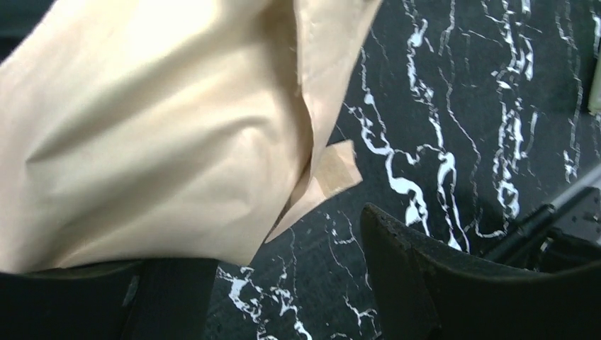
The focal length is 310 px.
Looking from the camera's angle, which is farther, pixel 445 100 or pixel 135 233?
pixel 445 100

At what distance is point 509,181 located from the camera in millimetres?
277

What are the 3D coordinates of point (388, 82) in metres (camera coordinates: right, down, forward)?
(0.064, -0.062, 0.209)

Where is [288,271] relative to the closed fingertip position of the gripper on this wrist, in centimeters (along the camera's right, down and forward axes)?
(-0.2, 4.7, 5.3)

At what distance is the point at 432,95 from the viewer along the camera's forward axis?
0.226 meters

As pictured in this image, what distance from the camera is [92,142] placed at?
2.75 inches

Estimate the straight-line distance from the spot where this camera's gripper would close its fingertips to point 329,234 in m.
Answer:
0.071

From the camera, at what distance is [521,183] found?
0.936 ft

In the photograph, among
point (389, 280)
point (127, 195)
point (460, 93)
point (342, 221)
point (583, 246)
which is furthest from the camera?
point (583, 246)

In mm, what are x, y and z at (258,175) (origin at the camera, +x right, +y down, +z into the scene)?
(-10, 1, 84)

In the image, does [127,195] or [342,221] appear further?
[342,221]

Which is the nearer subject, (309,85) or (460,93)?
(309,85)

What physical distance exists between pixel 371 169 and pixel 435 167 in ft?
0.199

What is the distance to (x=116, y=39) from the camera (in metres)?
0.067

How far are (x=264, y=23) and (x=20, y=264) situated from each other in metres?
0.083

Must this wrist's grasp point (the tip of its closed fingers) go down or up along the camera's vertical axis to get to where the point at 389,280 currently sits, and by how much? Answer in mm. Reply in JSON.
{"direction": "down", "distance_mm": 18}

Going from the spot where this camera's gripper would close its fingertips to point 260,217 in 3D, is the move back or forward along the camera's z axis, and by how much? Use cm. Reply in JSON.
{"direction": "back", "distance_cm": 5.9}

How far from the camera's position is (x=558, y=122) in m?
0.292

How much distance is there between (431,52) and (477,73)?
0.051m

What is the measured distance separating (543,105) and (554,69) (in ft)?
0.111

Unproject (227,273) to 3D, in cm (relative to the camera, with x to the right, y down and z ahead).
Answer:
(-4.1, 6.1, 18.6)

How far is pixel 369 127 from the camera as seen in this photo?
20.9cm

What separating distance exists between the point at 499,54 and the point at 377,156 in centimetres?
14.1

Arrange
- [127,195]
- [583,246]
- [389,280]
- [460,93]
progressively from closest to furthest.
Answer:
[127,195] < [389,280] < [460,93] < [583,246]

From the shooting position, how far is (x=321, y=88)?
0.291 feet

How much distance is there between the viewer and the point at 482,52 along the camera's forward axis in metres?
0.238

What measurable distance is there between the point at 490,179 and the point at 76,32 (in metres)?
0.299
